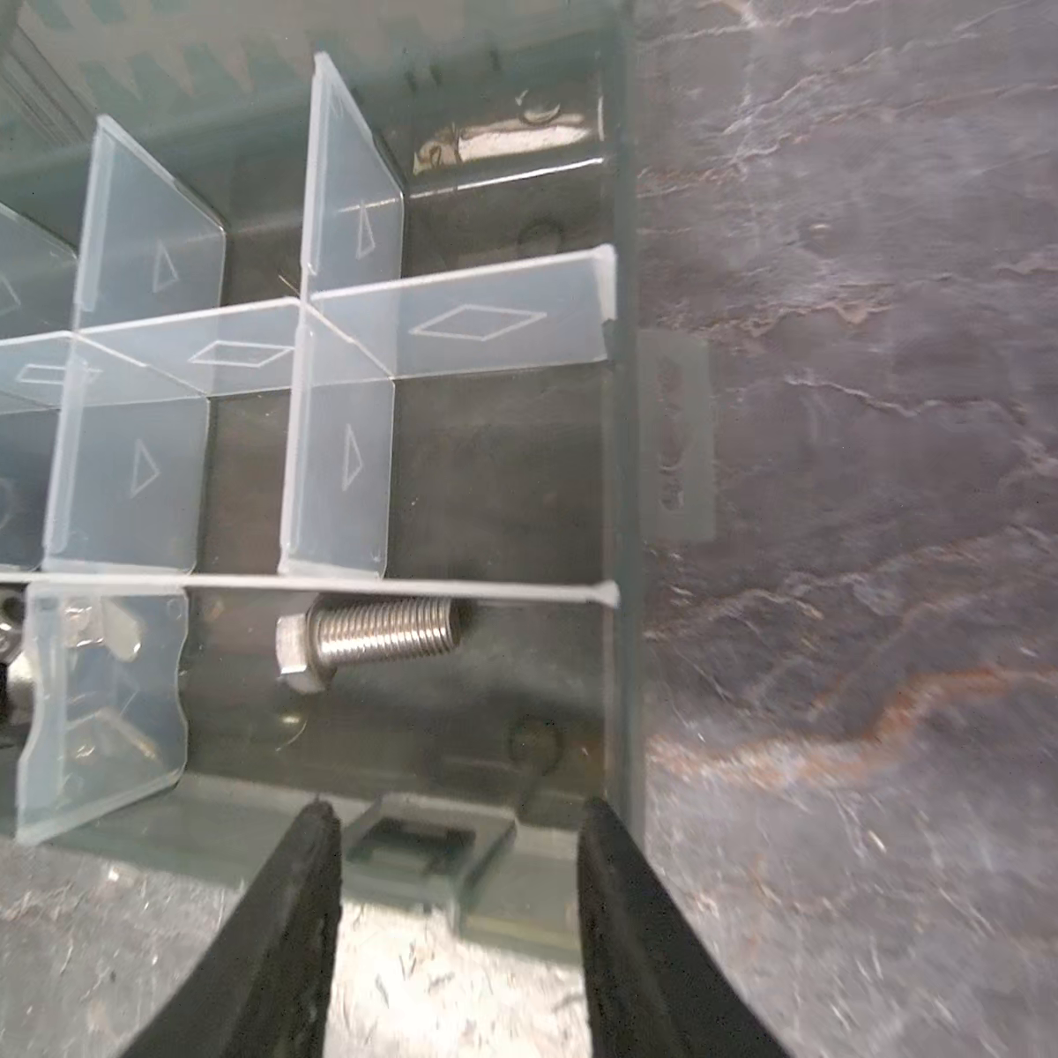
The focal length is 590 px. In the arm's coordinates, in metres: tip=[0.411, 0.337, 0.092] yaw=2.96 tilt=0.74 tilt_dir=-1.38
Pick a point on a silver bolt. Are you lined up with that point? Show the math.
Silver bolt: at (368, 631)
Going straight down, the gripper lands at: (535, 760)
Offset right in the image: about -0.044 m
Offset up in the image: about 0.033 m
Image right, in the arm's axes = (cos(yaw), sin(yaw)) = (cos(2.96), sin(2.96)) = (-0.984, 0.181)
Image up, in the arm's axes = (-sin(yaw), cos(yaw)) = (-0.181, -0.984)
Move = offset right * image right + offset up * image up = -0.044 * (-0.984, 0.181) + 0.033 * (-0.181, -0.984) = (0.037, -0.040) m
Target = tip + move = (0.411, 0.337) + (0.037, -0.040) = (0.448, 0.297) m
Distance to move = sqrt(0.037^2 + (-0.040)^2) = 0.054 m
Lined up (within 0.02 m)? 0.054 >= 0.02, so no
